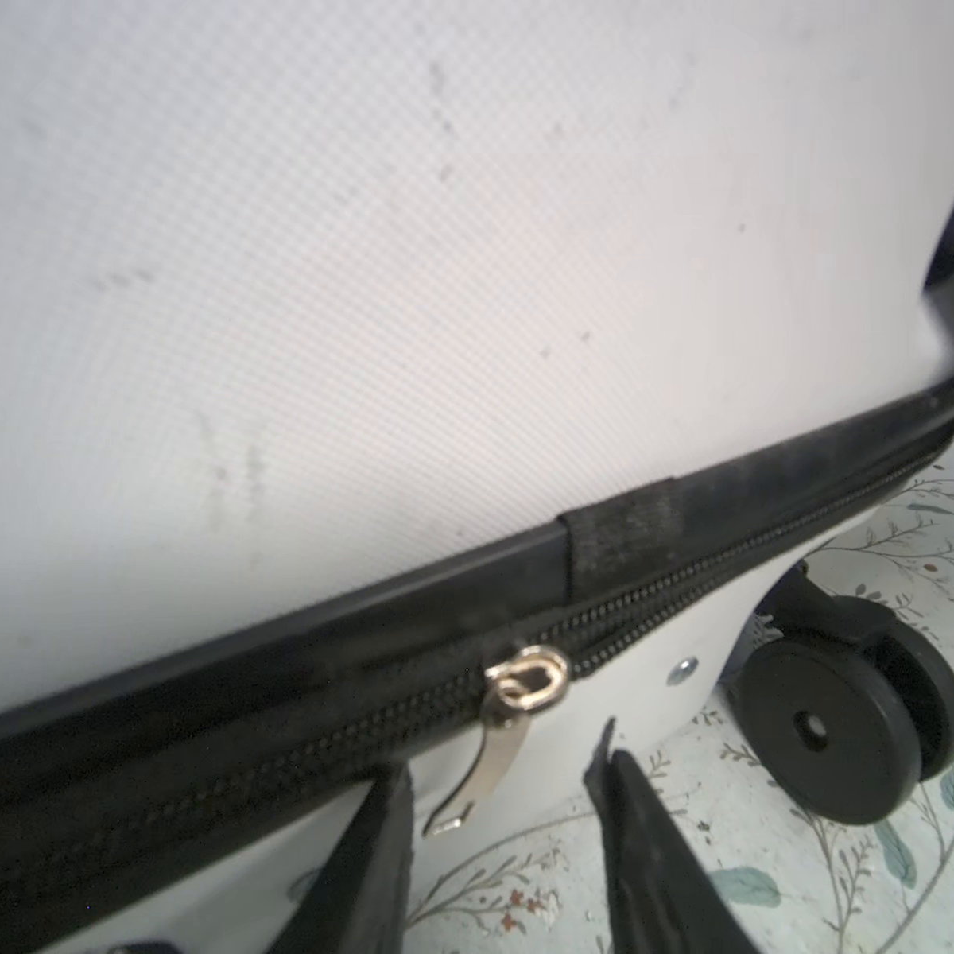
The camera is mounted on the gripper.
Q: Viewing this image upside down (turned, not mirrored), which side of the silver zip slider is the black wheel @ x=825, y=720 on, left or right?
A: left
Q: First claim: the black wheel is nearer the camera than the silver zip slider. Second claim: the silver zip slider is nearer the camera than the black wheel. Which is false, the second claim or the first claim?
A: the first claim
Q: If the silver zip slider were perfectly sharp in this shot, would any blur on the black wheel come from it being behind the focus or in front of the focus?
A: behind the focus
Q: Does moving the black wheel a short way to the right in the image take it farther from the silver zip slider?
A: yes
